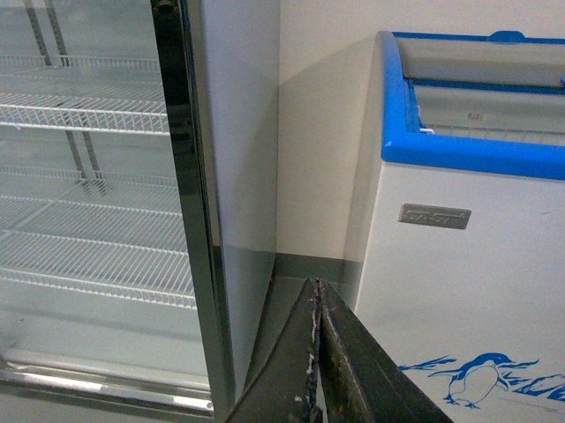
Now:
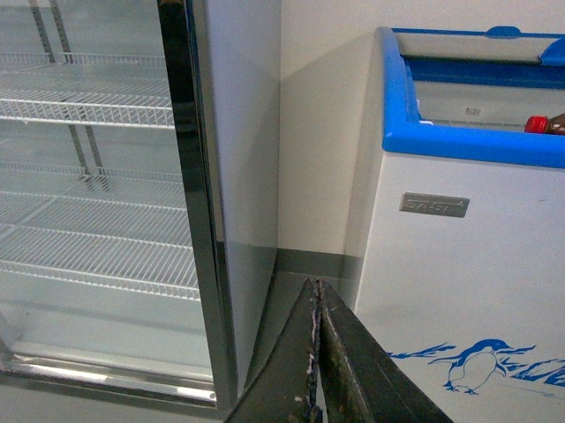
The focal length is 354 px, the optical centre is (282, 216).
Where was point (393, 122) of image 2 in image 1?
[392, 131]
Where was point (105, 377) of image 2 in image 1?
[100, 386]
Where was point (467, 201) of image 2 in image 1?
[468, 213]
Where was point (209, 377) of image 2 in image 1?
[206, 386]
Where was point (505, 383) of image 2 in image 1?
[507, 398]
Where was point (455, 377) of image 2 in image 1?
[456, 391]
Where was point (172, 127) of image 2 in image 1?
[167, 133]
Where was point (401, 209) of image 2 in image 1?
[400, 220]
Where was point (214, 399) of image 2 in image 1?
[211, 409]
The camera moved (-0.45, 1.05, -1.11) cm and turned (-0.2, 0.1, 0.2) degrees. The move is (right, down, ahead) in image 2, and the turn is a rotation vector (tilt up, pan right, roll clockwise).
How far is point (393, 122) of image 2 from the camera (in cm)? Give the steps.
Same point in image 1: (392, 131)
Lens distortion: small
Without the rotation = (392, 131) rotated by (0.2, -0.1, -0.2) degrees = (391, 129)
Shift in y = 129 - 122 = 7 px, too small to triangulate
Depth by eye ≈ 36.6 cm
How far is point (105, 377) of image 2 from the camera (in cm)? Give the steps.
Same point in image 1: (100, 386)
Lens distortion: small
Without the rotation = (100, 386) rotated by (0.2, -0.1, -0.2) degrees = (100, 385)
Shift in y = 385 - 377 = 8 px, too small to triangulate
Depth by eye ≈ 75.1 cm
